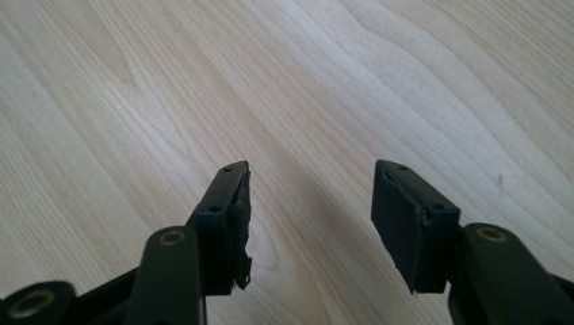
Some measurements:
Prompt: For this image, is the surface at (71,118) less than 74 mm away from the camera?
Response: No.

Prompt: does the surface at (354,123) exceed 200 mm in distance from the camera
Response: No.

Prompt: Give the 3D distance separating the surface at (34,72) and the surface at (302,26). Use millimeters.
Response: 147 mm.

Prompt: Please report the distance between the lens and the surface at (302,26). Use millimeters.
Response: 147 mm.

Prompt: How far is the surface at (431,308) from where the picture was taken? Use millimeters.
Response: 130 mm.

